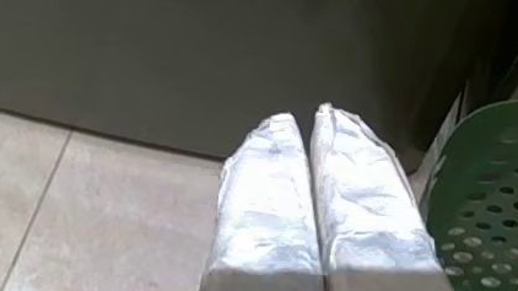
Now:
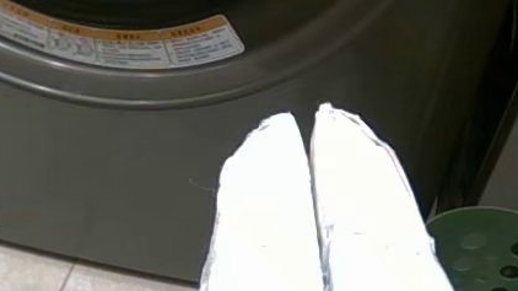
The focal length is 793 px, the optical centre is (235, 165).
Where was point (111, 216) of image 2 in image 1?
[108, 87]
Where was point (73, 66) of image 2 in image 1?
out of view
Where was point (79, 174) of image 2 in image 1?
[71, 43]
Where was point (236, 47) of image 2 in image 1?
out of view
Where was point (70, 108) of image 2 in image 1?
out of view
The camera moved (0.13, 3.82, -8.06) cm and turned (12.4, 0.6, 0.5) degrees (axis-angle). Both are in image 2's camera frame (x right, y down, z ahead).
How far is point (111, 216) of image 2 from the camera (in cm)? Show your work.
Match in image 1: (108, 87)
Lens distortion: small
With the camera's turn undone = (108, 87) rotated by (-12.4, -0.6, -0.5) degrees = (99, 260)
Shift in y = 260 - 216 = 44 px
Pixels from centre = 260 - 165 = 95 px
Depth = (focal length × move down - pixels from centre × move ahead) / shift = (793 × 3.82 - 95 × (-8.06)) / 44 = (3029.26 - (-765.7)) / 44 = 3794.96 / 44 = 86.2 cm
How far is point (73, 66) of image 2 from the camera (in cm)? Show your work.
Match in image 1: out of view, so can't triangulate
Depth ≈ 71.1 cm
